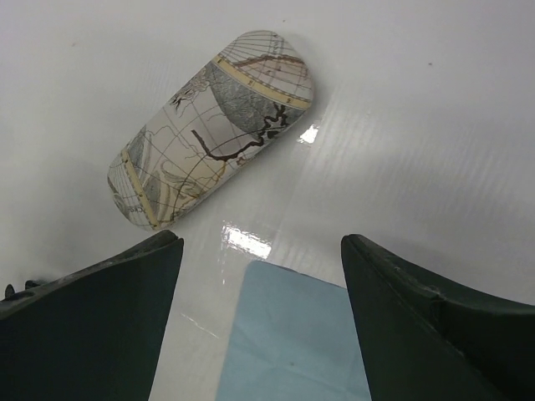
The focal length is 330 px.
- For alignment with the light blue cloth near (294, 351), what lateral step should the arm take? Round it.
- My estimate is 0.02 m right.
- How far is the fingertip position from the oval map-patterned case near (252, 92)? Round it.
- Roughly 0.09 m.
